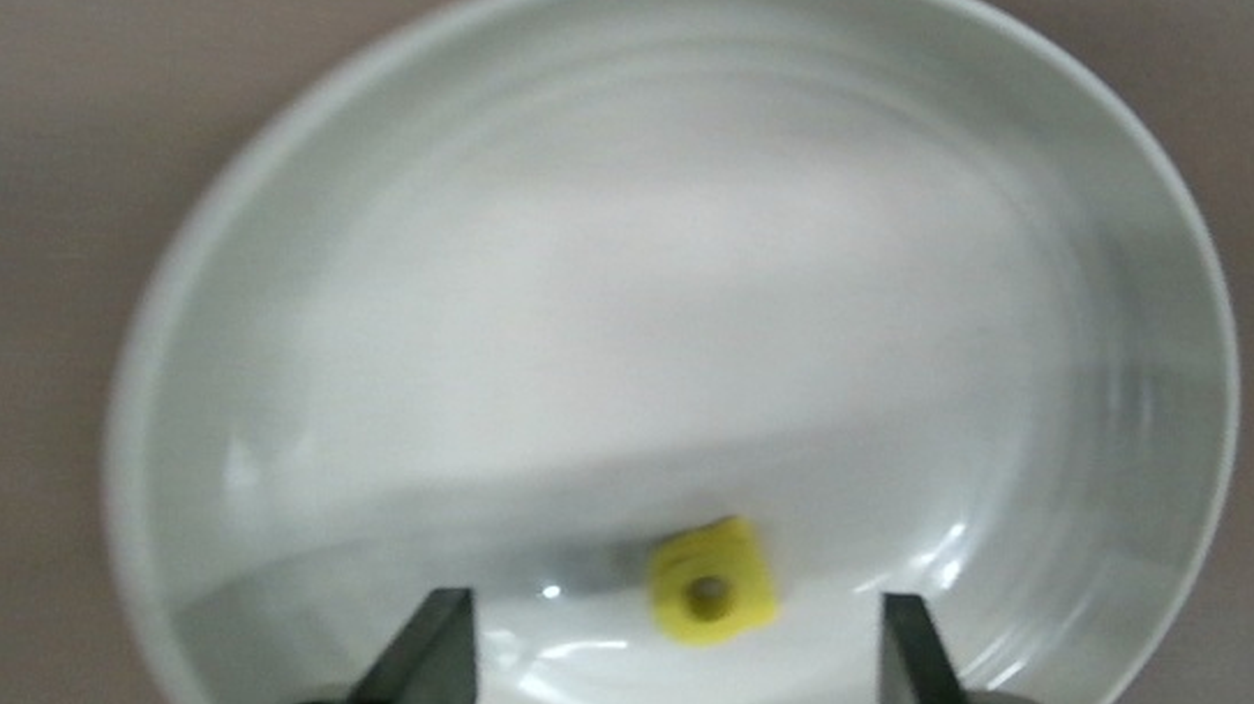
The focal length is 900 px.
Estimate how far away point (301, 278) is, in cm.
14.4
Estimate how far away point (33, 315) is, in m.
0.151
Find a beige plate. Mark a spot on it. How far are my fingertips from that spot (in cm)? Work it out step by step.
Where the fingertips would meet: pixel (683, 631), depth ≈ 16.4 cm
Beige plate: pixel (299, 211), depth ≈ 13.6 cm
Ahead = object depth − fingertip depth = 13.6 − 16.4 = -2.8 cm
Right of the fingertips ≈ -5.7 cm
Down from the fingertips ≈ -7.4 cm
Straight-line distance = √(ahead² + right² + down²) = √((-2.8)² + (-5.7)² + (-7.4)²) = 9.8 cm
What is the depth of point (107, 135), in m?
0.143
